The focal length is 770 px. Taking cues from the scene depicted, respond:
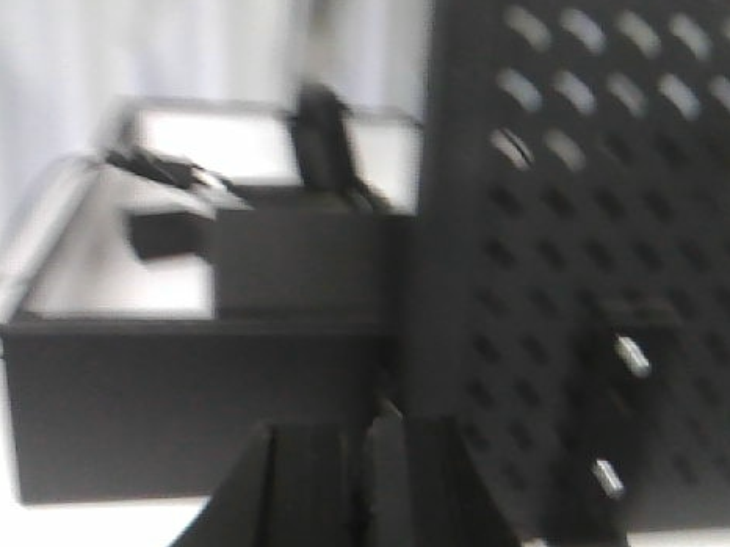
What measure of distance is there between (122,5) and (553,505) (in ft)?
2.542

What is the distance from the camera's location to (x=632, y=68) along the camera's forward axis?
0.704 ft

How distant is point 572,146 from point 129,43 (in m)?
0.766

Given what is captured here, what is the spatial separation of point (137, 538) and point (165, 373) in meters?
0.059

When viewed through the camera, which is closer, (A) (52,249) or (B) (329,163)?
(A) (52,249)

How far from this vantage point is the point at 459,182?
21.9 centimetres

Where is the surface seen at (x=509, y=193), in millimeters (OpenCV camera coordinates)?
(42, -23, 223)

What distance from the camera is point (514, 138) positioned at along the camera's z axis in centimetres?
21.7

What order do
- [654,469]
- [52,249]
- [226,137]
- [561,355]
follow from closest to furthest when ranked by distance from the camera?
[561,355] → [654,469] → [52,249] → [226,137]

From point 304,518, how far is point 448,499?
0.67 inches

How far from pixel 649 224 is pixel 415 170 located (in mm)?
72

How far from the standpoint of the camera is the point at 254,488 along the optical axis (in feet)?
0.298

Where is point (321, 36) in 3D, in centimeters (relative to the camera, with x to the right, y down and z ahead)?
(-3.8, -20.9, 68.4)

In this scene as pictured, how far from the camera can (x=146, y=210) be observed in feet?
1.513

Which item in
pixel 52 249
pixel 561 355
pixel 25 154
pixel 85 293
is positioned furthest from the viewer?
pixel 25 154

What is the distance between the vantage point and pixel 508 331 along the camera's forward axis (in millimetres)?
241

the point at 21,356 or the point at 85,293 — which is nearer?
the point at 21,356

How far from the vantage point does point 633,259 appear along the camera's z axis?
238 mm

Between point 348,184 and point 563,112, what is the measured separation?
1.299ft

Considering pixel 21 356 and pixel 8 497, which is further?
pixel 8 497

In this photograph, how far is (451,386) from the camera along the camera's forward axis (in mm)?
245

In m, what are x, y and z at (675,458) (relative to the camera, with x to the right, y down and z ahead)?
(0.109, 0.065, 0.273)

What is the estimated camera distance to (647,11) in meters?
0.209
